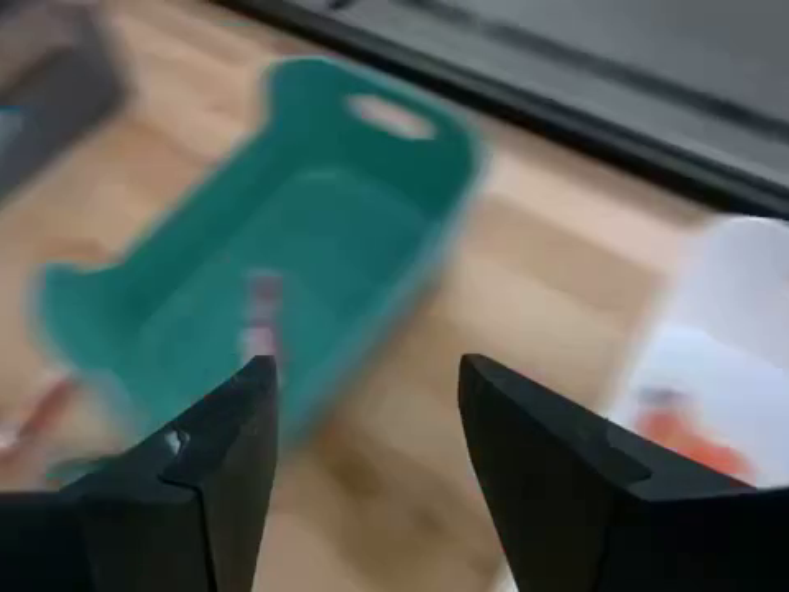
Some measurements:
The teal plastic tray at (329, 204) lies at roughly 13.4 inches from the camera.
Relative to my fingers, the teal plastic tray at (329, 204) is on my left.
